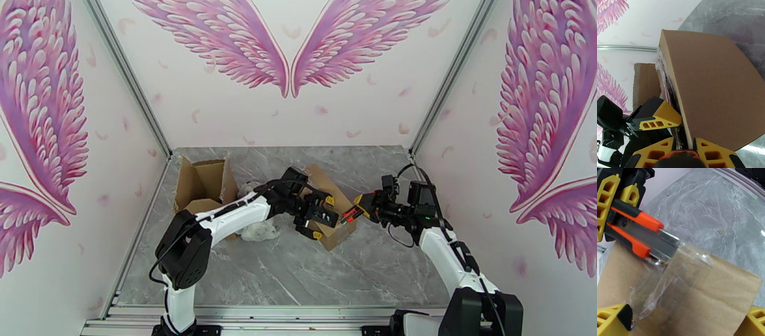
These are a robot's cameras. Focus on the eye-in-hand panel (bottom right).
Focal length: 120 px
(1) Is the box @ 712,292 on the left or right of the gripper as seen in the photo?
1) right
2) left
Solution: 1)
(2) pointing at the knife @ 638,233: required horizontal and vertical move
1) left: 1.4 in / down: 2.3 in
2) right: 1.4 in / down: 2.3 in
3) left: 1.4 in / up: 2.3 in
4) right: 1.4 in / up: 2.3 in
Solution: 3)
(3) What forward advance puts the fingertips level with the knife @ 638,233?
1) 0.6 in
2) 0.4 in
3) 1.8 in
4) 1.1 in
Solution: 4)
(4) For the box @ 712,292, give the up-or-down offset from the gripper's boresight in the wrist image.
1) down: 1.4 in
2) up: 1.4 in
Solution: 2)
